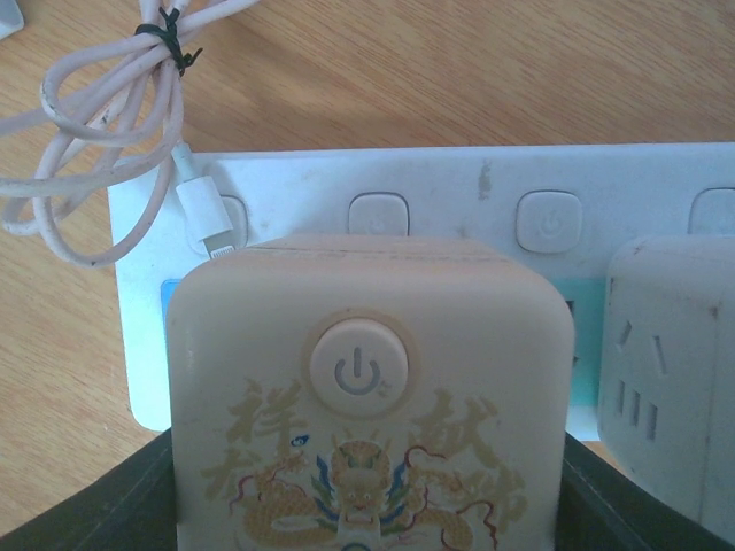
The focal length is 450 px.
Which one is closer to the lens, the surface at column 623, row 83 or the surface at column 204, row 201, in this image?
=> Pretty sure it's the surface at column 204, row 201.
Determine the distance from the surface at column 585, row 383 to the surface at column 204, row 201.
=> Around 10.7 centimetres.
The surface at column 257, row 223 or the surface at column 23, row 48: which one is nearer the camera?
=> The surface at column 257, row 223 is nearer the lens.
Check whether the surface at column 404, row 258 lies at a greater depth than the surface at column 154, row 257. (Y/N)
=> N
What distance is the surface at column 585, row 383 from the camera at?
=> Somewhere near 11.6 centimetres.
Based on this photo, what's the distance between the surface at column 23, row 48 and the surface at column 404, row 258?
=> About 15.3 centimetres, straight-line.
